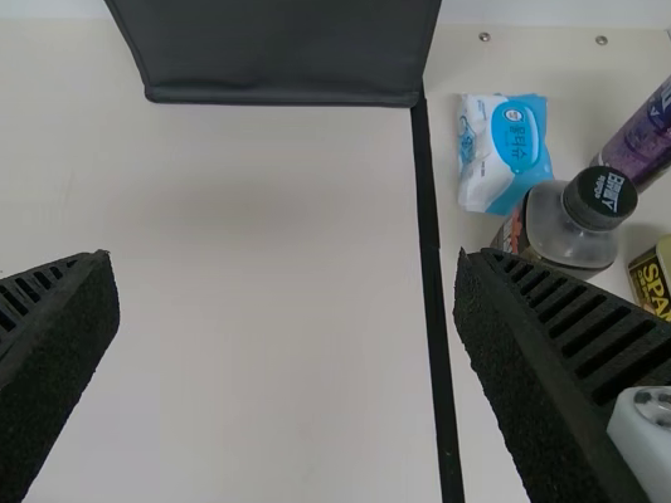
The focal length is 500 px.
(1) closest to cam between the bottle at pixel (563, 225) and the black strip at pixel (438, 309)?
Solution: The bottle is closer to the camera.
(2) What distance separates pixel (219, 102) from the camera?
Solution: 533 mm from the camera.
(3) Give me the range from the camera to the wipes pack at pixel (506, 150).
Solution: Close to 460 mm.
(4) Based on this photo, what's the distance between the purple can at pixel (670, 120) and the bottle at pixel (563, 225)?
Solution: 169 mm
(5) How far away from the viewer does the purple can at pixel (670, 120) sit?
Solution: The camera is 410 mm from the purple can at pixel (670, 120).
